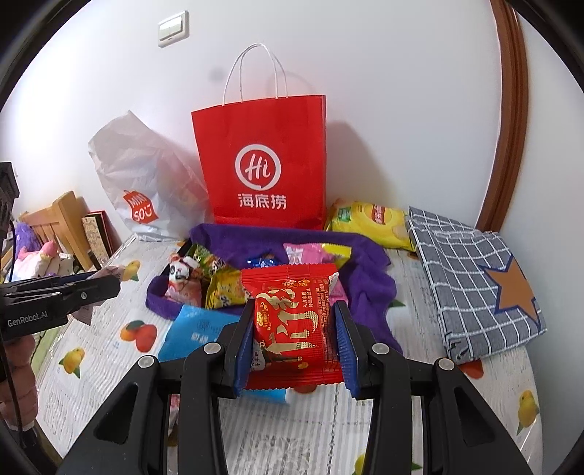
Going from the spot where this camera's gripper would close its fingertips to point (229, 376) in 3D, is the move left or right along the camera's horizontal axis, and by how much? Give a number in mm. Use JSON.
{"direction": "left", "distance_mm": 24}

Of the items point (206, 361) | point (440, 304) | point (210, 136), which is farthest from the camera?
point (210, 136)

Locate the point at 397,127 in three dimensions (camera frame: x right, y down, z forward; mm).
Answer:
(213, -257, 391)

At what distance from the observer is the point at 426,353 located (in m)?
0.246

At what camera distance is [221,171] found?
0.379 meters

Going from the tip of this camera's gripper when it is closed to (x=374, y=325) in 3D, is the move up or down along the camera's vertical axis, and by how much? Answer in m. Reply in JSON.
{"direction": "down", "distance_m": 0.059}

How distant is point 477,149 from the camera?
371mm

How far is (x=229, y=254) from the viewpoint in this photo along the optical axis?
42.1 cm

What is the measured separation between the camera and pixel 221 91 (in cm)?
38.3

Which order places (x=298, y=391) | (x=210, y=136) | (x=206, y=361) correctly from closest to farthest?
(x=206, y=361), (x=298, y=391), (x=210, y=136)

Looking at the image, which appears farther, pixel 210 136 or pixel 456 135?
pixel 456 135

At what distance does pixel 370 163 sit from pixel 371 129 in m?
0.077

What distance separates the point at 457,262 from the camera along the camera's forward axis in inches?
13.90

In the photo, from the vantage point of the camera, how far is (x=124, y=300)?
330 mm

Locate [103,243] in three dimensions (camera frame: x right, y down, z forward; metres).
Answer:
(-0.760, -0.021, 0.645)

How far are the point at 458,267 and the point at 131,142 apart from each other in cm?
65.9

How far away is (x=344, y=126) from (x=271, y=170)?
193mm

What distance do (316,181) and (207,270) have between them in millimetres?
232

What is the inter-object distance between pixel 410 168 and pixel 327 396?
471mm

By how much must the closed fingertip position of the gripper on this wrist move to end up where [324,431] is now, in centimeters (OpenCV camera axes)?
(3.0, 16.4, 5.7)

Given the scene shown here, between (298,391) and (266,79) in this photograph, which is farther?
(266,79)

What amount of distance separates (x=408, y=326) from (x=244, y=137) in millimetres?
388

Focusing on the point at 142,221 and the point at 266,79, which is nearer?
the point at 266,79

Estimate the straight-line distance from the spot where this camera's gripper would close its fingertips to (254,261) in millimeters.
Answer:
263

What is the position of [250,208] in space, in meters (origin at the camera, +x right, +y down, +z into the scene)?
(-0.087, -0.076, 0.420)

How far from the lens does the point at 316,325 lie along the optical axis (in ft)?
0.328

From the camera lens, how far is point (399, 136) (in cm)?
40.3
